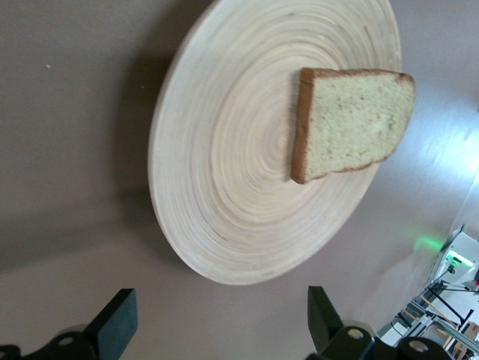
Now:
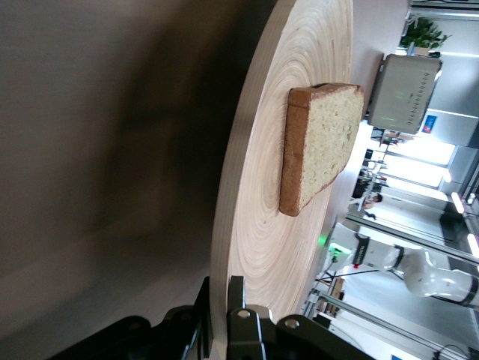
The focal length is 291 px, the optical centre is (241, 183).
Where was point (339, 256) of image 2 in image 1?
[457, 267]
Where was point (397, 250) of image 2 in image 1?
out of view
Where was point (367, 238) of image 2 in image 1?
out of view
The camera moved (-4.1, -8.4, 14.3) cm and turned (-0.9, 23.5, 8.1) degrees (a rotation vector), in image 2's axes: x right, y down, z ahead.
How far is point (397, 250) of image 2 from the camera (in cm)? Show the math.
Match in image 1: out of view, so can't triangulate
Depth ≈ 109.1 cm
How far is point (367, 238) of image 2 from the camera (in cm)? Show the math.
Match in image 1: out of view, so can't triangulate
Depth ≈ 113.9 cm
